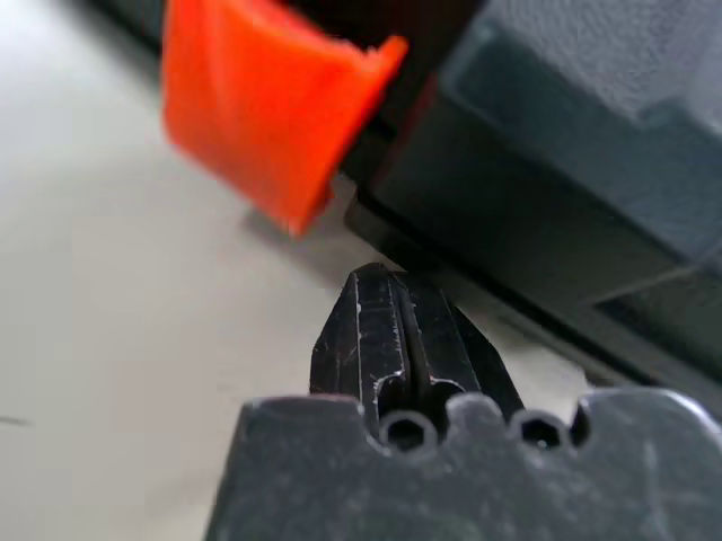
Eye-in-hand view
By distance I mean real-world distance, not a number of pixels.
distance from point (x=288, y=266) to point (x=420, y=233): 32 mm
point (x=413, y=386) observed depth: 65 mm
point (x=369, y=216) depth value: 85 mm
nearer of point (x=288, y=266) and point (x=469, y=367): Point (x=469, y=367)
